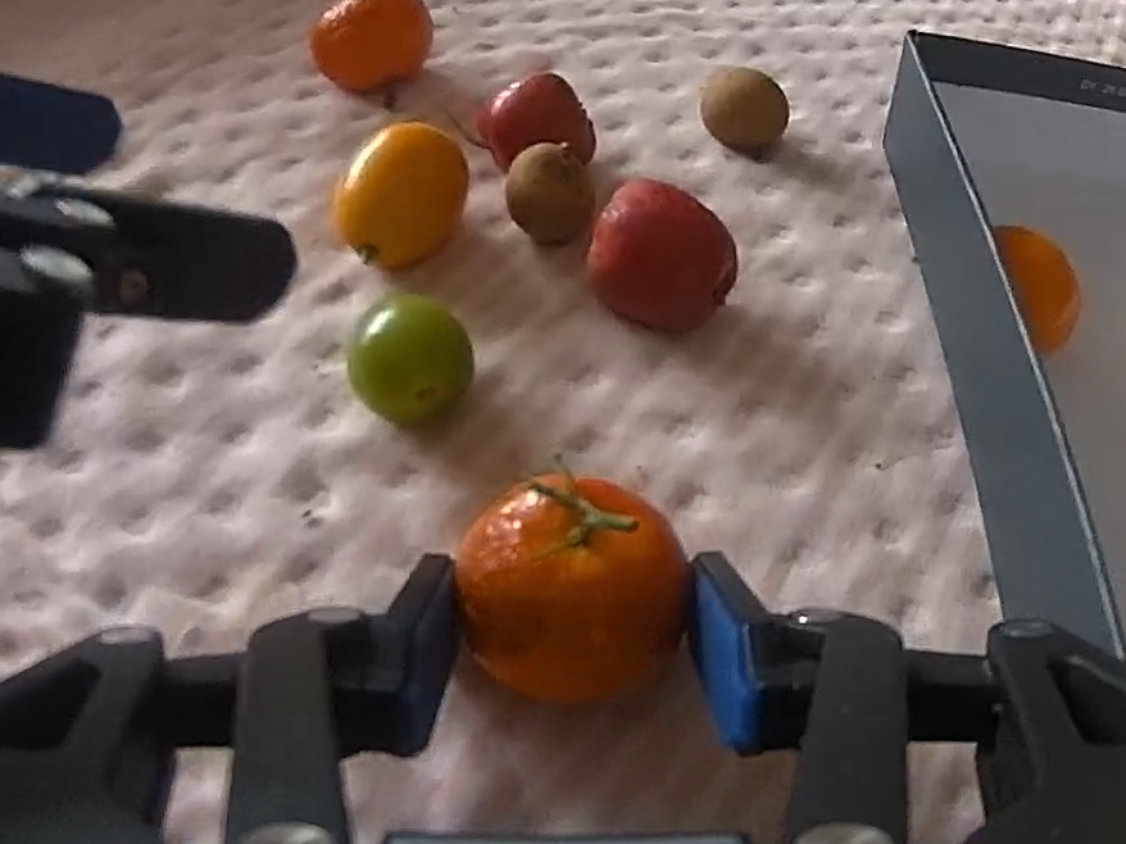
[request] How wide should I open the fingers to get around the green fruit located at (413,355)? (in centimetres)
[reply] around 2.7 centimetres
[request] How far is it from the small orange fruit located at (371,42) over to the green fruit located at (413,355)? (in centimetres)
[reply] around 13.6 centimetres
